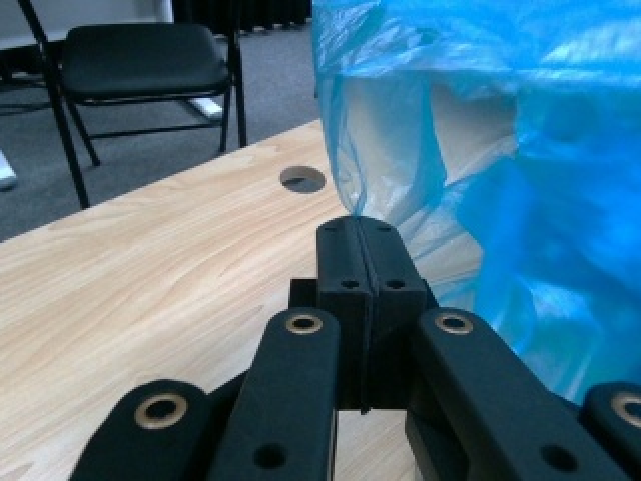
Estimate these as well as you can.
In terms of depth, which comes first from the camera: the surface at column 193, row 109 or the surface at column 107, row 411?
The surface at column 107, row 411
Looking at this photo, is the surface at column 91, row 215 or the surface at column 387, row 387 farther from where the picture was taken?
The surface at column 91, row 215
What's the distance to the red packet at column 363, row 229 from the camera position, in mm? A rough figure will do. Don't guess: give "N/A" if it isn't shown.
N/A
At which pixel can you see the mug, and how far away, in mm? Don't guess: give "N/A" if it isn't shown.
N/A
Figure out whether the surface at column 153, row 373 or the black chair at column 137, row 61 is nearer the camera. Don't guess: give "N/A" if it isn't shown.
The surface at column 153, row 373
